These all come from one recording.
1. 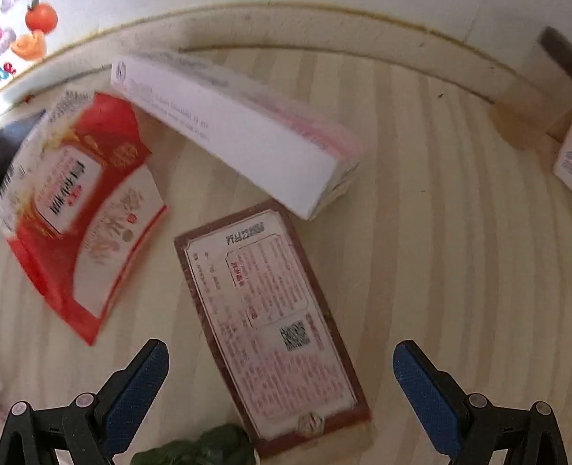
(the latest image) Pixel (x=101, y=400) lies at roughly 5.7cm from the camera.
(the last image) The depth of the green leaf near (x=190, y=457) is 10.0cm.
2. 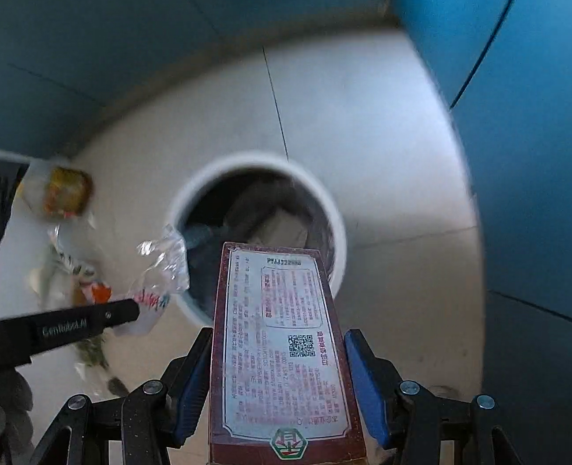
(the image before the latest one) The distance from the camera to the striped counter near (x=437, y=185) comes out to 17.5cm.
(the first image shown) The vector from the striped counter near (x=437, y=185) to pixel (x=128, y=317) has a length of 22.6cm.
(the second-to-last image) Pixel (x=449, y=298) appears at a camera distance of 15.1cm.
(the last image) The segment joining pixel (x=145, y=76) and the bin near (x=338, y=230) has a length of 68.4cm.
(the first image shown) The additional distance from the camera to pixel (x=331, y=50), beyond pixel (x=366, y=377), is 7.9cm.
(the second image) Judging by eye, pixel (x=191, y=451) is 63.1cm from the camera.
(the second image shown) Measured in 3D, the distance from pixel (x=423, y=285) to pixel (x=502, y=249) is 19.6cm.
